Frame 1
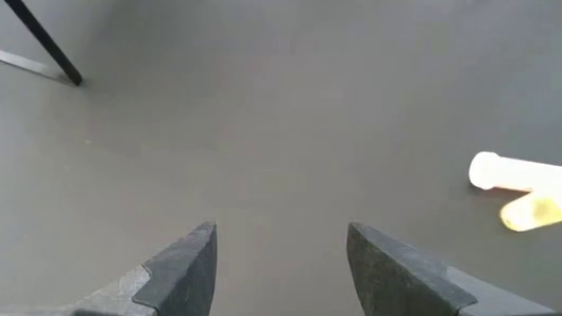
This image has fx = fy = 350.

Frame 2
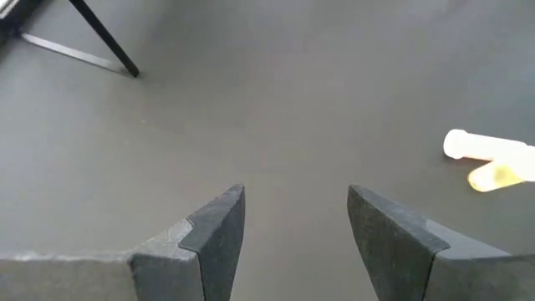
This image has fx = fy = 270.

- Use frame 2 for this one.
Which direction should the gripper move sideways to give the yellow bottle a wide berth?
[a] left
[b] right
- [a]
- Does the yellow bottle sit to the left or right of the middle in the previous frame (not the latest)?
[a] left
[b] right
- [b]
